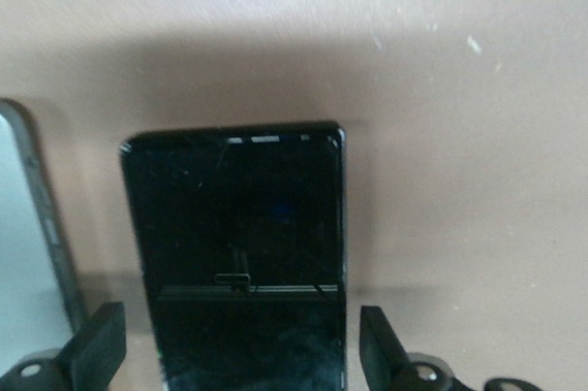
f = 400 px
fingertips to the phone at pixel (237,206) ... 0.065 metres
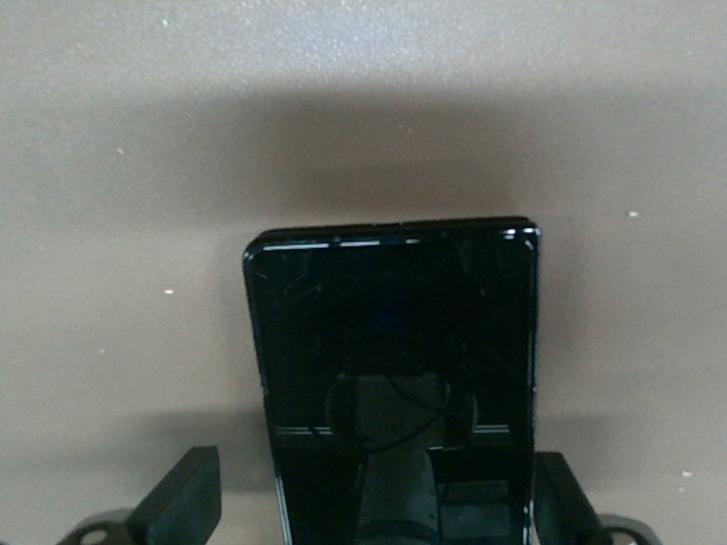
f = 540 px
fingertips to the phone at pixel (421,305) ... 0.062 metres
